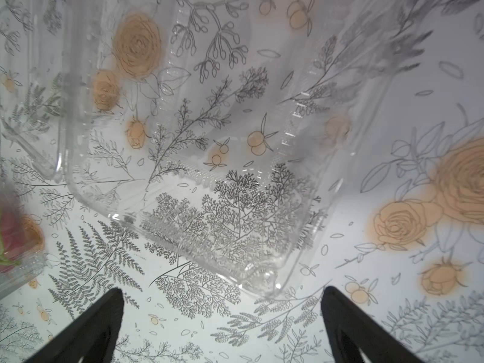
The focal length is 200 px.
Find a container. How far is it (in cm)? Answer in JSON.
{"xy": [224, 100], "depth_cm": 13.6}
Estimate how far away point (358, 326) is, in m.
0.07
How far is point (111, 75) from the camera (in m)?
0.15
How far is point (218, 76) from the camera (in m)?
0.13
